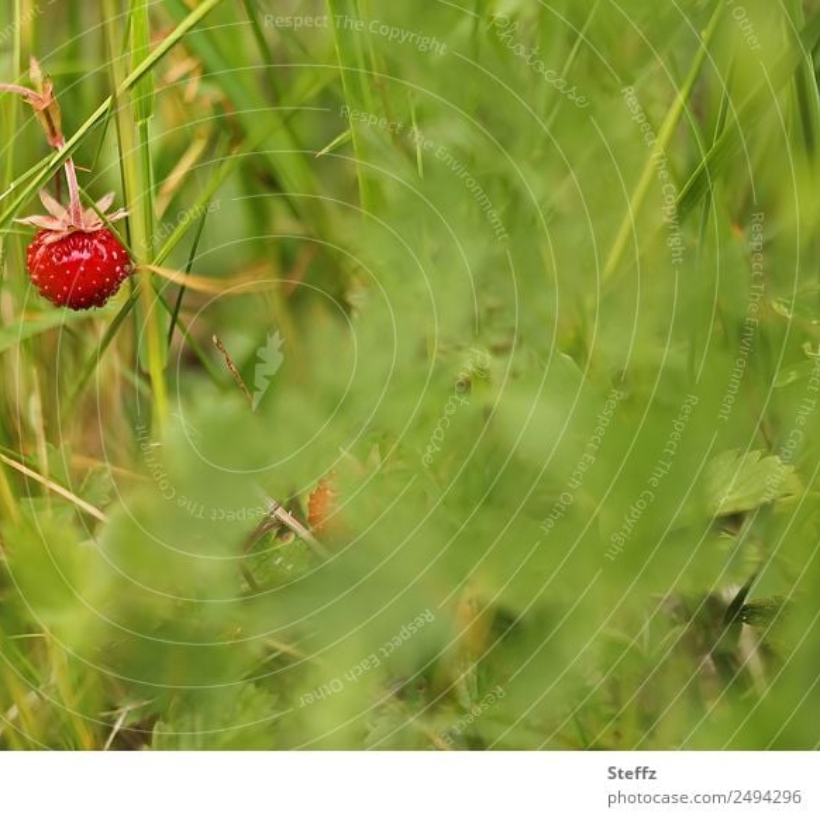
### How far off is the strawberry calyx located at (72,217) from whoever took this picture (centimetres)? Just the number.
18.2

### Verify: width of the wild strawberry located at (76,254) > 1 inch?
nope

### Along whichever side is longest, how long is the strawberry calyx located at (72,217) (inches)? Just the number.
0.5

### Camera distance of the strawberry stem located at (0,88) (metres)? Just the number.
0.184

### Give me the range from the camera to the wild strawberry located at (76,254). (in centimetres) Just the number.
18.1

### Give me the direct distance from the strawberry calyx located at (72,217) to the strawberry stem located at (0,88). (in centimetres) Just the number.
1.9

